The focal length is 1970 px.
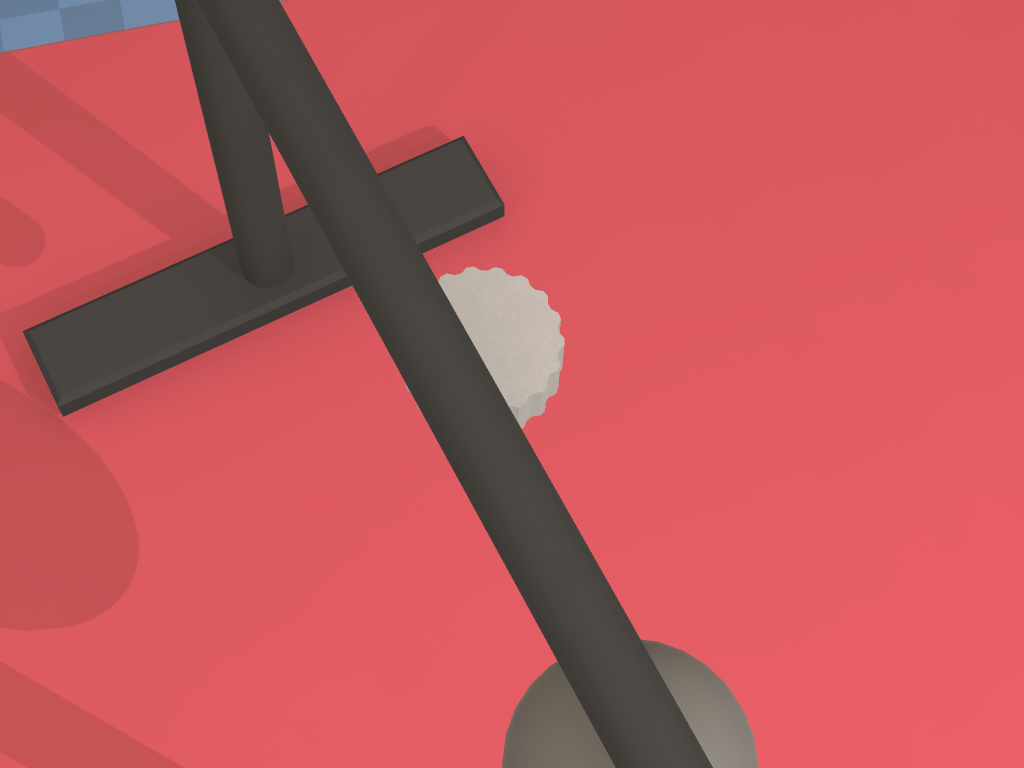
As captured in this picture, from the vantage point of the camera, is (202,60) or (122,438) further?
(122,438)

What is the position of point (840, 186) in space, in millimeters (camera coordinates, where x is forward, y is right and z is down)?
(673, 112, -68)

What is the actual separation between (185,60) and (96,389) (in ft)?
0.432

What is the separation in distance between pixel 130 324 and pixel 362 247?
8.76 inches

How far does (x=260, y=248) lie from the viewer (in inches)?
24.24

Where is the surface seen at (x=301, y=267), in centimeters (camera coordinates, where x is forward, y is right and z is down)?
(64.4, -6.9, -3.8)

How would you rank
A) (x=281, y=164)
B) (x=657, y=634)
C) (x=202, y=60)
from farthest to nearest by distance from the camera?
1. (x=281, y=164)
2. (x=657, y=634)
3. (x=202, y=60)

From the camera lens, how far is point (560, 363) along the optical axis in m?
0.468

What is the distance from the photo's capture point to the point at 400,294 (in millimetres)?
426

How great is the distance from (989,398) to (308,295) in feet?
0.738

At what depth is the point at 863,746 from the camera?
596 millimetres

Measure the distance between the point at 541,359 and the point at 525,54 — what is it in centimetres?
25.9

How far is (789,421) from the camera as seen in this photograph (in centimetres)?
63.8

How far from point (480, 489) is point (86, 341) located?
25.9cm

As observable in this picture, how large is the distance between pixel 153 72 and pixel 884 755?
0.337 m

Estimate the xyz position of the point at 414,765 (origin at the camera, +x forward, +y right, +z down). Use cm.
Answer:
(59.1, -2.9, 11.5)

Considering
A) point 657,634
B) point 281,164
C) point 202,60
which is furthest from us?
point 281,164

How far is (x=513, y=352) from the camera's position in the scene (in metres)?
0.459

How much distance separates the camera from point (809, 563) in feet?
2.030

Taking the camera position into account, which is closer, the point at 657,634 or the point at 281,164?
the point at 657,634

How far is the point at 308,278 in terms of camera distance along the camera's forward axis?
0.643 meters

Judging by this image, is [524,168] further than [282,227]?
Yes

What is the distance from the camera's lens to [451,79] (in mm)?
688
